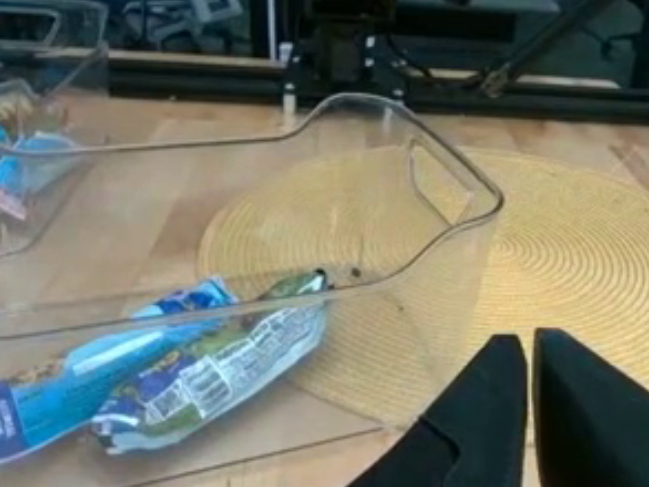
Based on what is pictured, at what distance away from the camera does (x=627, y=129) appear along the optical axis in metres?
0.74

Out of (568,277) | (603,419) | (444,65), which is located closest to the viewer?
(603,419)

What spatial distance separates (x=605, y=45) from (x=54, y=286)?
658 millimetres

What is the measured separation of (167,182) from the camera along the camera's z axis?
1.569 feet

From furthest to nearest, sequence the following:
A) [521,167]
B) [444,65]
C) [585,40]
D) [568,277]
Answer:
[444,65] → [585,40] → [521,167] → [568,277]

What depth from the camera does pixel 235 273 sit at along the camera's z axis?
1.495 feet

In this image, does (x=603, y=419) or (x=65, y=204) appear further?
(x=65, y=204)

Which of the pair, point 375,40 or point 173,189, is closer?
point 173,189

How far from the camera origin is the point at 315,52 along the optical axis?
28.91 inches

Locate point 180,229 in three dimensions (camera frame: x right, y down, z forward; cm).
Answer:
(-8.7, -0.9, 46.5)

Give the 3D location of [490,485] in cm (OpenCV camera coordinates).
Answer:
(1.4, 2.1, 6.0)

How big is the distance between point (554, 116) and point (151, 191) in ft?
1.52

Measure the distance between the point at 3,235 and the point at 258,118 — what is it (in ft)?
1.06

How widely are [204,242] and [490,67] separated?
1.377 feet

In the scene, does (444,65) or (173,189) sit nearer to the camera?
(173,189)

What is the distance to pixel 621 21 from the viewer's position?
772 mm

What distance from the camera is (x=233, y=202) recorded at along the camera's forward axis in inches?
19.03

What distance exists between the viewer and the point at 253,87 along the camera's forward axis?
0.76m

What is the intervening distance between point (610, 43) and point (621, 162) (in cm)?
22.4

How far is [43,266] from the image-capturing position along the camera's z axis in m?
0.45

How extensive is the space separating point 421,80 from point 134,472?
55.2 cm

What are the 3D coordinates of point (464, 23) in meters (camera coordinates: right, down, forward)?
(0.204, -0.321, 1.023)

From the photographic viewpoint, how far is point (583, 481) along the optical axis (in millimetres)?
72
